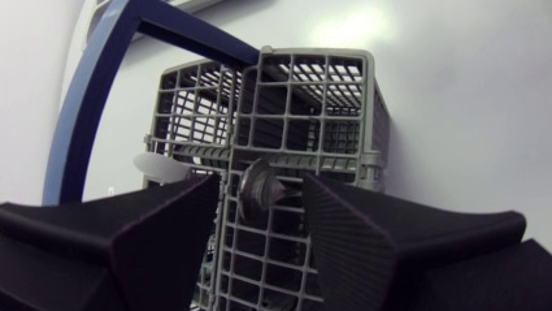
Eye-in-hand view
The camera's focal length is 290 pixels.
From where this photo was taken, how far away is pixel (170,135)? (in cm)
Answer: Approximately 18.6 cm
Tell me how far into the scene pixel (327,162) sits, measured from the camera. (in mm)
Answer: Approximately 137 mm
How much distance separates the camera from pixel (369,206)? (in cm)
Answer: Approximately 6.7 cm
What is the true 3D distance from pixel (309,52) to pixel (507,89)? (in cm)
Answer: Approximately 18.6 cm
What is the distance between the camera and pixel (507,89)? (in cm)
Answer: Approximately 18.9 cm
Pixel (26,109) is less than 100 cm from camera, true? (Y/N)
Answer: Y
